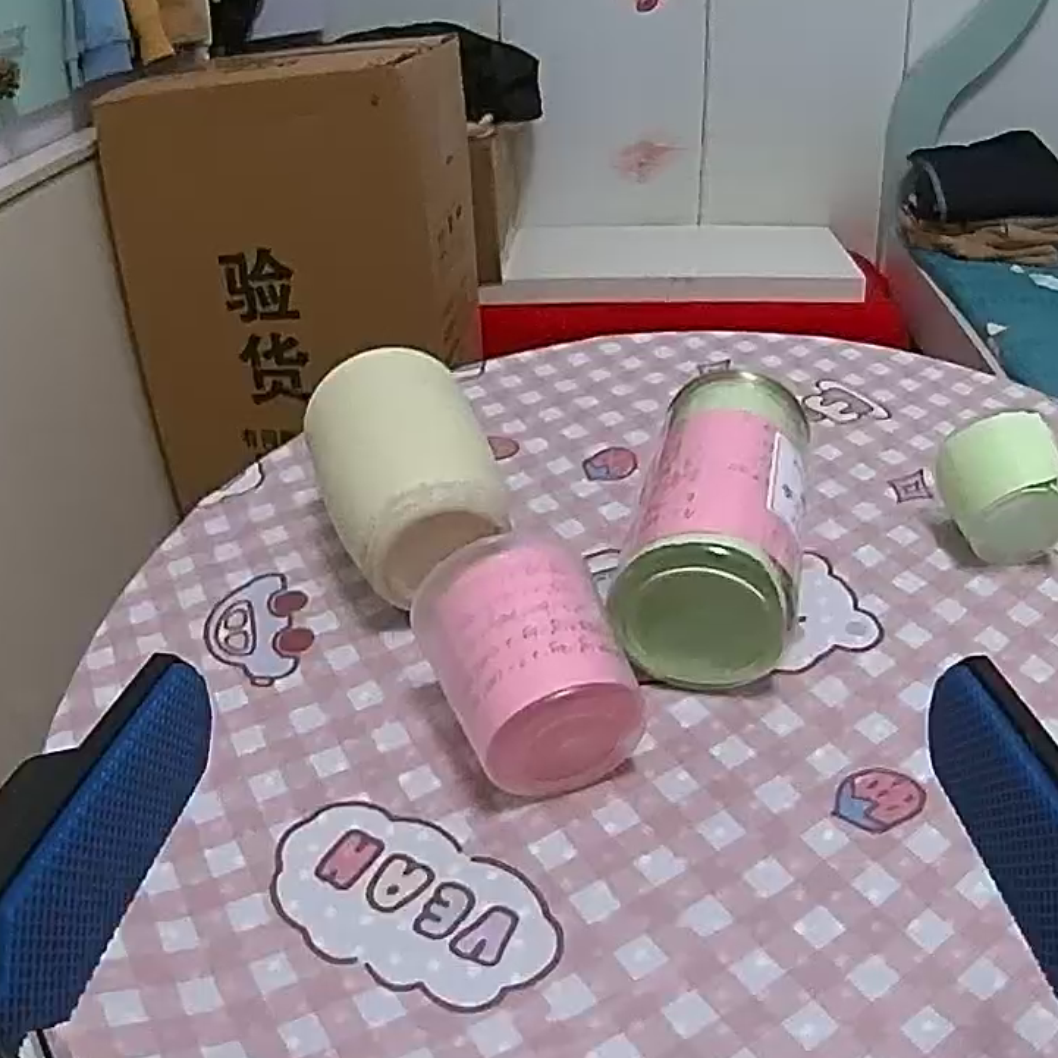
The breadth of the pink cup is about 0.057 metres.
Judging from the image, the pink cup is about 0.088 metres long.
